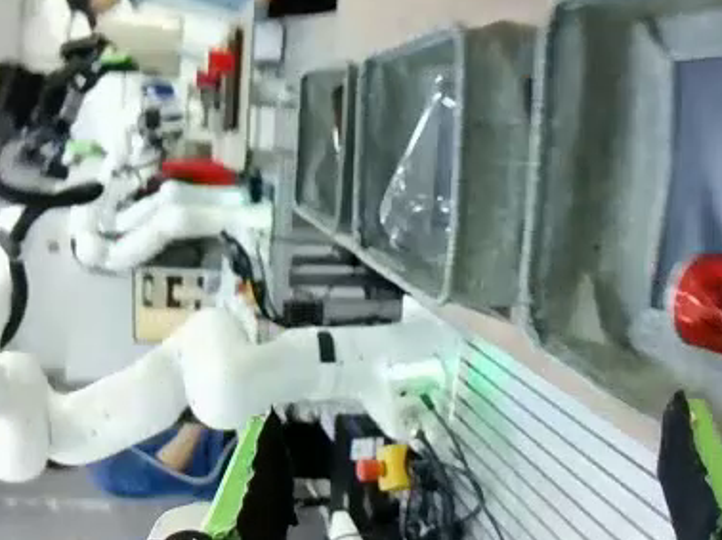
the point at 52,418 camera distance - 89 cm
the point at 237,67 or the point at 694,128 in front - The point at 694,128
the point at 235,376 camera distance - 99 cm
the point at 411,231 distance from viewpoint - 72 cm
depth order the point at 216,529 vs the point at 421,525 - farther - The point at 421,525
